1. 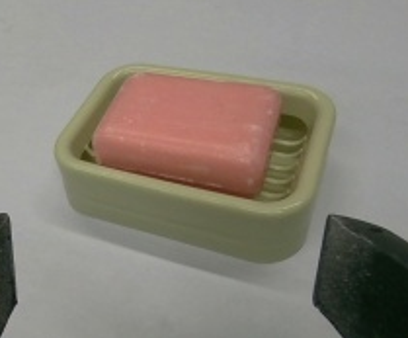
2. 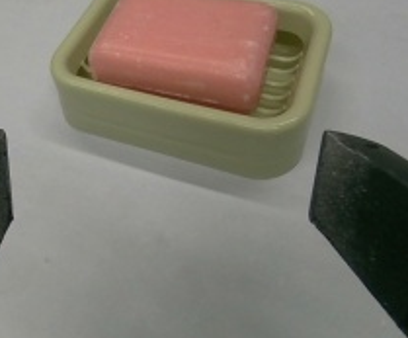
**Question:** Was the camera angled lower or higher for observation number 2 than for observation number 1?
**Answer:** Lower

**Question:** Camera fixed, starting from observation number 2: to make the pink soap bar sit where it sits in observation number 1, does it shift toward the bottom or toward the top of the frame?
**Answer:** Toward the bottom

